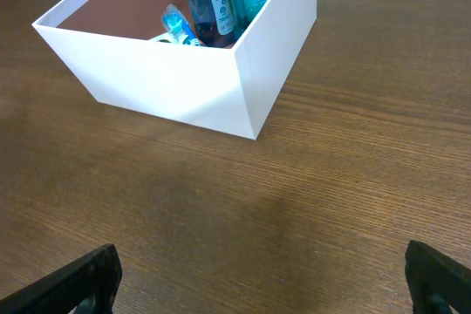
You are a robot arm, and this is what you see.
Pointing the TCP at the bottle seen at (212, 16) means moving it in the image up.
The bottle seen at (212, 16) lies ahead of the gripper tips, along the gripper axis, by 10.1 inches.
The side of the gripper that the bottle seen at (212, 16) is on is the left.
